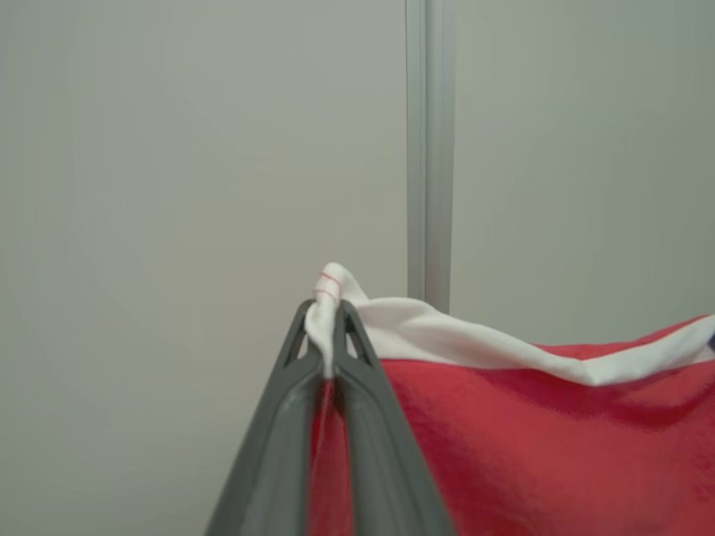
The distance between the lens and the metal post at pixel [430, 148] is 42.8 centimetres.
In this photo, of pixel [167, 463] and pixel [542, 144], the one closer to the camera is pixel [167, 463].
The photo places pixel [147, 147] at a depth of 28.8 centimetres.
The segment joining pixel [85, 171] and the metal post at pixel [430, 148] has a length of 34.0 centimetres.
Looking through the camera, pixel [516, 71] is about 44.1 centimetres away.
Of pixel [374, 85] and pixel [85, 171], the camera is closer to pixel [85, 171].
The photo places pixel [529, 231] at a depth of 48.8 centimetres.
